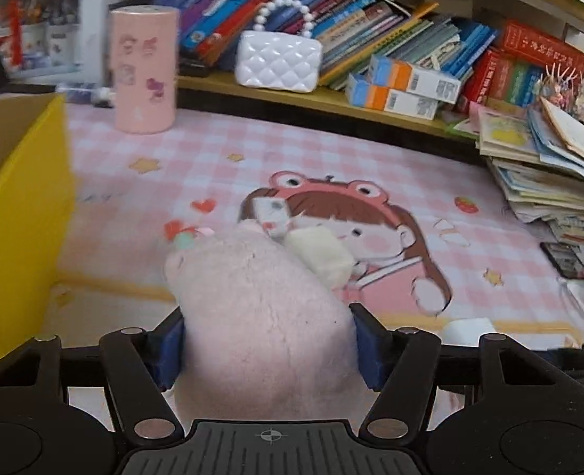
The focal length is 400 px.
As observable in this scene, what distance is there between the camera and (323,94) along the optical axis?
0.608 meters

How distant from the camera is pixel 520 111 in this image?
65.8 centimetres

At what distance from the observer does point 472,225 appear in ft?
1.505

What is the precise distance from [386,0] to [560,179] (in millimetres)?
379

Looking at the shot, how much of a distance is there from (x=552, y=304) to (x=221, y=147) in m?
0.442

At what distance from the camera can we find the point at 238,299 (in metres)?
0.124

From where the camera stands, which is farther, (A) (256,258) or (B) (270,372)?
(A) (256,258)

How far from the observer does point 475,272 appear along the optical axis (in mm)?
386

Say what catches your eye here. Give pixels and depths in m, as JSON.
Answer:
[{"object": "white quilted bag", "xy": [278, 62], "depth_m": 0.550}, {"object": "pink checked mat", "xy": [458, 179], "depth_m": 0.554}, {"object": "pink plush toy", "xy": [261, 317], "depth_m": 0.119}, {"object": "open yellow cardboard box", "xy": [5, 222], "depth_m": 0.182}, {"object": "pink cylinder tin", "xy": [145, 70], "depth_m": 0.433}]

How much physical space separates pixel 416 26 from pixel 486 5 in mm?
206

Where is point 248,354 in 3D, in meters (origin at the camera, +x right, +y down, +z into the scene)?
(-0.013, 0.034, 0.113)

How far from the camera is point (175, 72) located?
471mm

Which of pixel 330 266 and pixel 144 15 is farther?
pixel 144 15

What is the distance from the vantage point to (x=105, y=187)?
0.384m

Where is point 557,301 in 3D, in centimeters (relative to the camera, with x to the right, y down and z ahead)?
(30.0, 7.6, 37.1)

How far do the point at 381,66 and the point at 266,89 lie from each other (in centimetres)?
18.2

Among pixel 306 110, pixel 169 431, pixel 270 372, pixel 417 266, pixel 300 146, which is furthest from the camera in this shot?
pixel 306 110

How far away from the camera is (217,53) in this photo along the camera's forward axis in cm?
58.4
